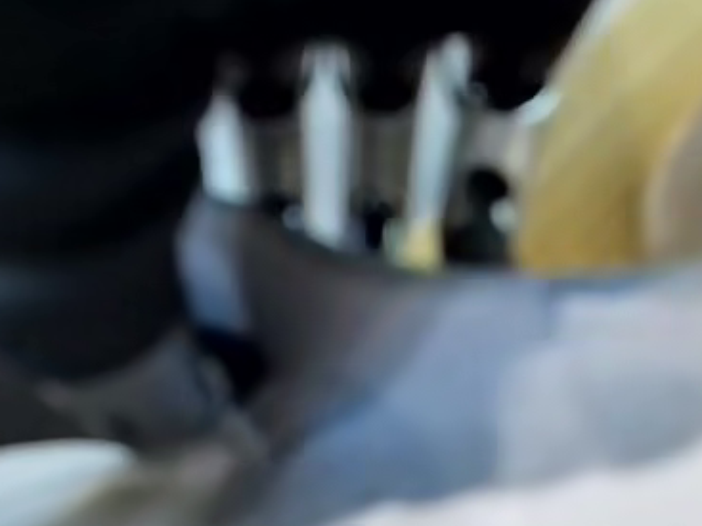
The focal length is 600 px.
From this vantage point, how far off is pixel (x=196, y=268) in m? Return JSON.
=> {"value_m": 0.101}
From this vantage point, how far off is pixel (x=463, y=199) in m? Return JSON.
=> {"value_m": 0.114}
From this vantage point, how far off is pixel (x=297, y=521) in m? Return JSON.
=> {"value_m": 0.077}
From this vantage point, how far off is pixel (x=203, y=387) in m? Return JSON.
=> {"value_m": 0.089}
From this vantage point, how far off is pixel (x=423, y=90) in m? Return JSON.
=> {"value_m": 0.099}
